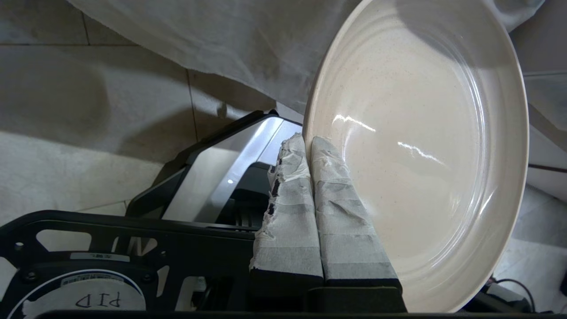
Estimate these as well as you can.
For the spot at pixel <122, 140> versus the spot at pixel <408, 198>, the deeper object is the spot at pixel <122, 140>.
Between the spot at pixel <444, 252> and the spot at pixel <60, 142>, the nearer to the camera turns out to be the spot at pixel <444, 252>.
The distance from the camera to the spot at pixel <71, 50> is 56.5 cm.
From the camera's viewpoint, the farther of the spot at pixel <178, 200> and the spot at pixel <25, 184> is the spot at pixel <25, 184>.
